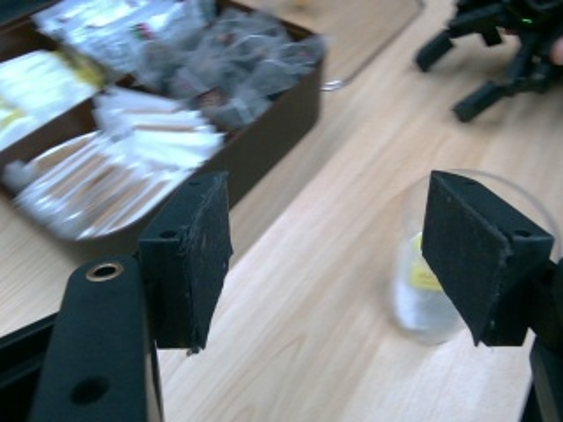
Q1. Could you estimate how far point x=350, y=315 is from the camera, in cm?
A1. roughly 24.2 centimeters

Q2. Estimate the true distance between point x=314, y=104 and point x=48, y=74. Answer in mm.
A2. roughly 228 millimeters

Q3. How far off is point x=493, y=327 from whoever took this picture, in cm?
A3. roughly 7.9 centimeters

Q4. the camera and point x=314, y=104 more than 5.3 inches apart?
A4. yes

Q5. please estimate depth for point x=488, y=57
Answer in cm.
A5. roughly 40.4 centimeters

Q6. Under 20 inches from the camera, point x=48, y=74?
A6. yes

